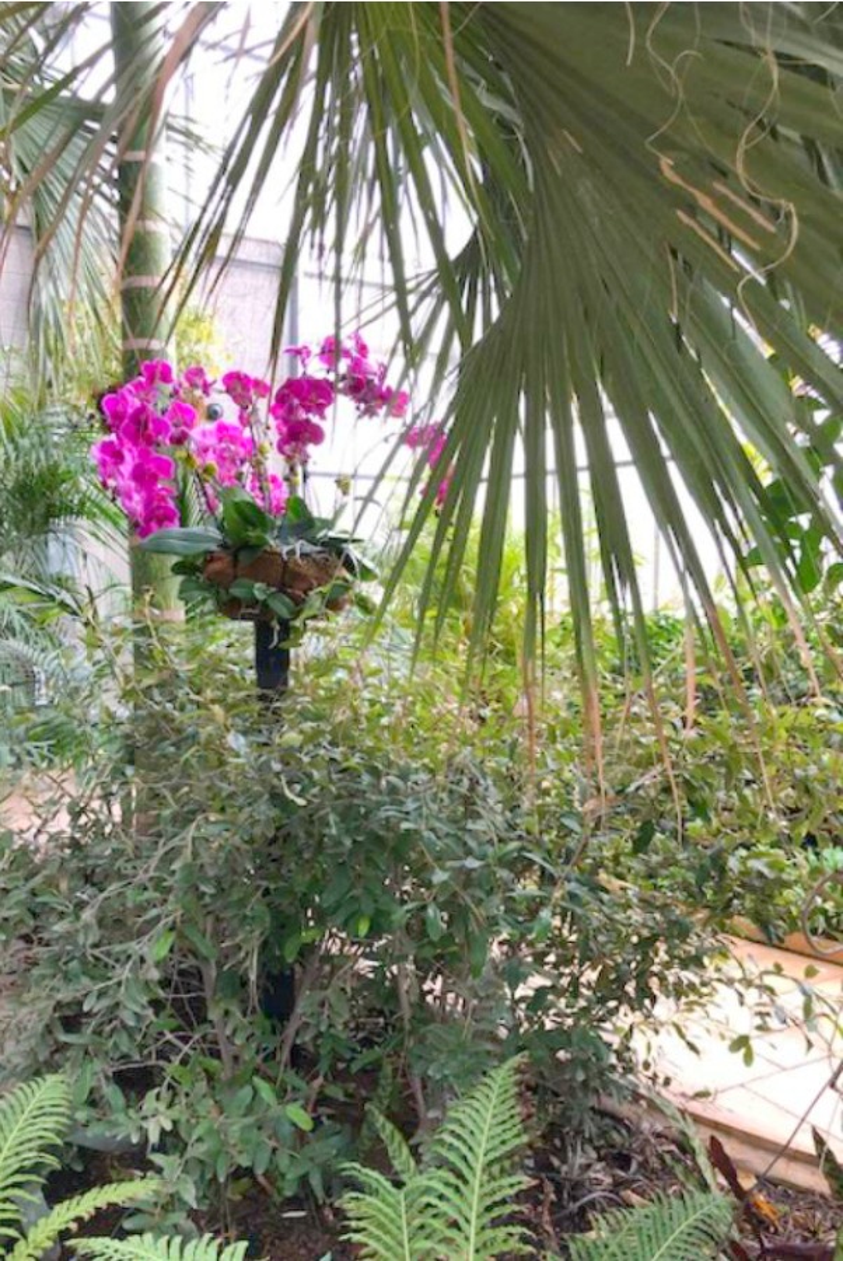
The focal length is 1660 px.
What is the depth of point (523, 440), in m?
2.975
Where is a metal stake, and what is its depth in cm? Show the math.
Pixel: (272, 692)
Edges: (272, 622), (277, 1023)
Size in the image = sqrt((277 - 272)^2 + (1023 - 622)^2) = 401 px
Actual size: about 94.6 cm
Distance = focal length * actual size / size in the image = 1660 * 94.6 / 401 = 391.6 cm
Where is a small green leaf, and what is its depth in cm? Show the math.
Pixel: (182, 541)
Edges: (139, 544), (221, 538)
Size in the image = sqrt((221 - 139)^2 + (544 - 538)^2) = 82 px
Actual size: about 18.8 cm
Distance = focal length * actual size / size in the image = 1660 * 18.8 / 82 = 380.6 cm
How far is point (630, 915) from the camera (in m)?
3.671
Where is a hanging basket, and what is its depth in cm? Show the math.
Pixel: (275, 577)
Edges: (206, 580), (349, 577)
Size in the image = sqrt((349 - 206)^2 + (580 - 577)^2) = 143 px
Actual size: about 32.7 cm
Distance = focal length * actual size / size in the image = 1660 * 32.7 / 143 = 379.6 cm
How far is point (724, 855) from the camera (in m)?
3.679
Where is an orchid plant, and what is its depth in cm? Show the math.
Pixel: (241, 468)
Edges: (123, 507), (437, 426)
Size in the image = sqrt((437 - 123)^2 + (507 - 426)^2) = 324 px
Actual size: about 76.3 cm
Distance = focal length * actual size / size in the image = 1660 * 76.3 / 324 = 390.9 cm
